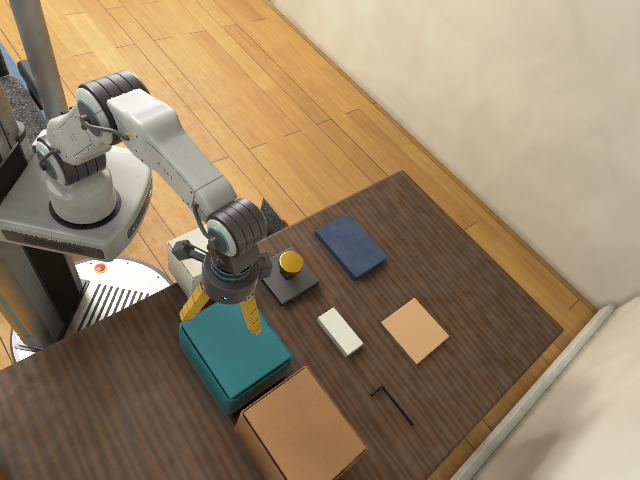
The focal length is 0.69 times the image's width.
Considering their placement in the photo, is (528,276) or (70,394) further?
(528,276)

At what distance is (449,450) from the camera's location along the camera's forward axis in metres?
1.135

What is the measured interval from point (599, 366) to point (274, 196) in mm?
1681

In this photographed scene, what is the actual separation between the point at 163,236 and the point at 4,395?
4.010 ft

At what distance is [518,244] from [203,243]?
2.132 meters

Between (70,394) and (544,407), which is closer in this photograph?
(70,394)

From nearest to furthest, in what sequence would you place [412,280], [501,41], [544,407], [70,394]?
[70,394]
[412,280]
[544,407]
[501,41]

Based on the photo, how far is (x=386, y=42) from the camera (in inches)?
113.47

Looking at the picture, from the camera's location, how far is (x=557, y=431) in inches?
59.85

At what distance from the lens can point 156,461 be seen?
38.19 inches

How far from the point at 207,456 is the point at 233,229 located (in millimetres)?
665

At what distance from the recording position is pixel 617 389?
1447 mm

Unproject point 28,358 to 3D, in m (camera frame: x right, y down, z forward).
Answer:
(-0.664, 0.270, 1.026)

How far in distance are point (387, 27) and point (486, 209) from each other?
129.8 cm

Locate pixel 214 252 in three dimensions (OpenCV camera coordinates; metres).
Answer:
(-0.140, 0.017, 0.599)

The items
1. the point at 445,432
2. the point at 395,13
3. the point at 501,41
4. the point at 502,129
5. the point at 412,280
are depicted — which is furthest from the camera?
the point at 395,13

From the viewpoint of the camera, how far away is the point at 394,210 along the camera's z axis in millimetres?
1566

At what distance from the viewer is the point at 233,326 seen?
1.051 m

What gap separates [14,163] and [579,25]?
7.432ft

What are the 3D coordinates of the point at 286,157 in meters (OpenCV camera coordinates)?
(-0.196, -0.483, 2.638)

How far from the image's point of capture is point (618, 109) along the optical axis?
2.052 m

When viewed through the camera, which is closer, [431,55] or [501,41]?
[501,41]

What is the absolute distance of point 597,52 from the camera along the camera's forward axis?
2.022m
